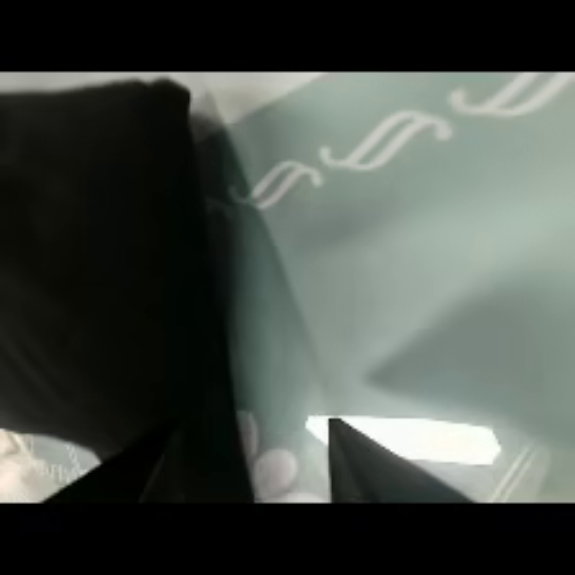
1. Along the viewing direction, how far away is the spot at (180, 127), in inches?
6.8 in.
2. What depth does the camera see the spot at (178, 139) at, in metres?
0.173 m.
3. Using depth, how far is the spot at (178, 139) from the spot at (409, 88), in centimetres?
7.3 cm.
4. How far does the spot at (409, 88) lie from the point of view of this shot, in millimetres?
126 mm.
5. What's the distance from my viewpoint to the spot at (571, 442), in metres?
0.138 m.
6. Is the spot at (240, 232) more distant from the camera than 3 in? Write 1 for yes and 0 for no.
1
